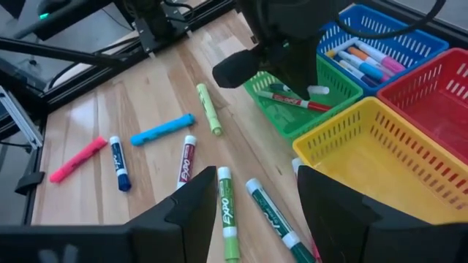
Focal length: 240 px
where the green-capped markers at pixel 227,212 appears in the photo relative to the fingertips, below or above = Below.
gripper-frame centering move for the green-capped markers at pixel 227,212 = 2 centimeters left, then 14 centimeters down.
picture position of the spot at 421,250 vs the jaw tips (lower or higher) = Lower.
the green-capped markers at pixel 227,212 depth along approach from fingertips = 14 centimeters.
